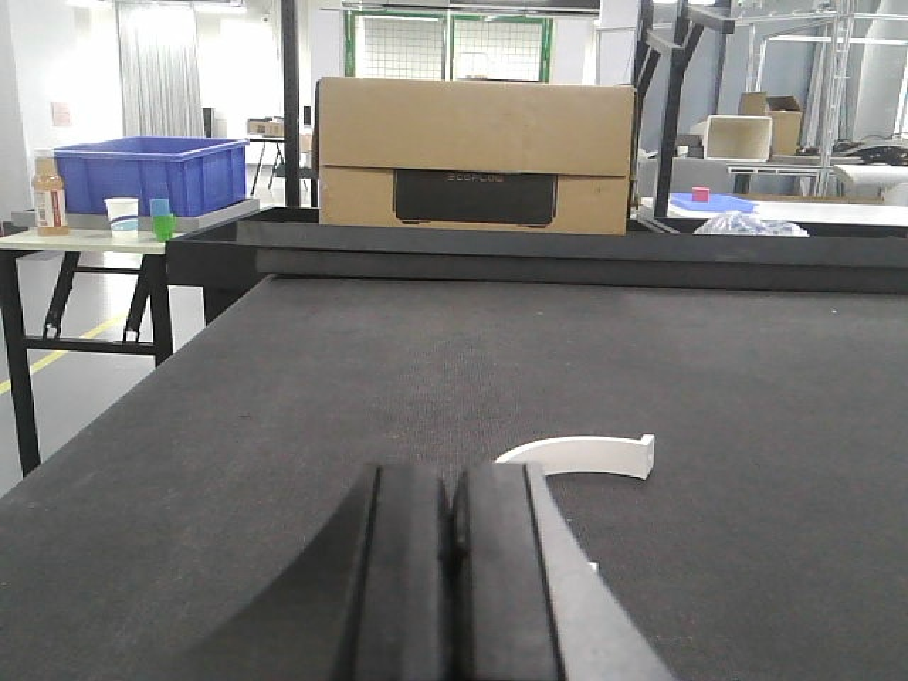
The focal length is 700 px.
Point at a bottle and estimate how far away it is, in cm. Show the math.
Location: (46, 183)
Edges: (43, 149), (53, 235)
Size in the image = sqrt((53 - 43)^2 + (235 - 149)^2) = 87 px
True size: about 19.6 cm
Depth = focal length * true size / size in the image = 700 * 19.6 / 87 = 157.7 cm
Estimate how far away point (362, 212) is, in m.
1.06
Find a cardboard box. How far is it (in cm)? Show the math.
Location: (461, 155)
Edges: (316, 150), (628, 160)
Size in the image = sqrt((628 - 316)^2 + (160 - 150)^2) = 312 px
True size: about 47.1 cm
Depth = focal length * true size / size in the image = 700 * 47.1 / 312 = 105.7 cm
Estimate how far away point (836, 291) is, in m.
1.04
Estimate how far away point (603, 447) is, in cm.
49.7
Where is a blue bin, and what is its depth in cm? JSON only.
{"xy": [190, 170], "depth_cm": 168.4}
